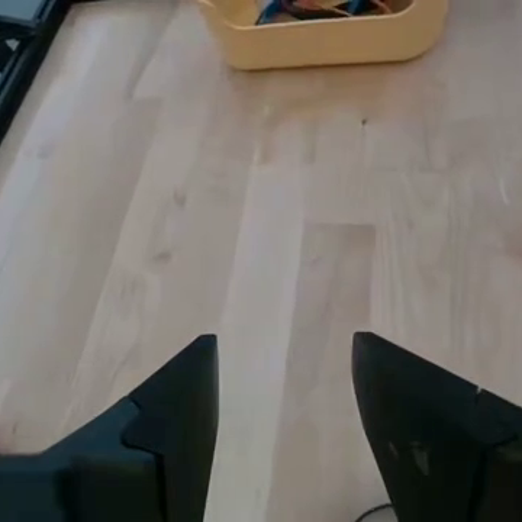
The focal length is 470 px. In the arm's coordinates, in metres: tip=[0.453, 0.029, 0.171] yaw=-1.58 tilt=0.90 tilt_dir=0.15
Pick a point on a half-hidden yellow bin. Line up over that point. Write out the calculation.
Half-hidden yellow bin: pixel (384, 36)
Going straight down, the gripper lands at: (320, 459)
Error right in the image ≈ 0.074 m
Error up in the image ≈ 0.287 m
Image right, in the arm's axes = (cos(yaw), sin(yaw)) = (cos(-1.58), sin(-1.58)) = (-0.009, -1.000)
Image up, in the arm's axes = (-sin(yaw), cos(yaw)) = (1.000, -0.009)
Move = error right × image right + error up × image up = 0.074 × (-0.009, -1.000) + 0.287 × (1.000, -0.009) = (0.286, -0.077) m
Goal = tip + move = (0.453, 0.029) + (0.286, -0.077) = (0.739, -0.048) m
Distance to move = √(0.286² + (-0.077)²) = 0.296 m
Lined up before moving (within 0.02 m)? 0.296 ≥ 0.02, so no
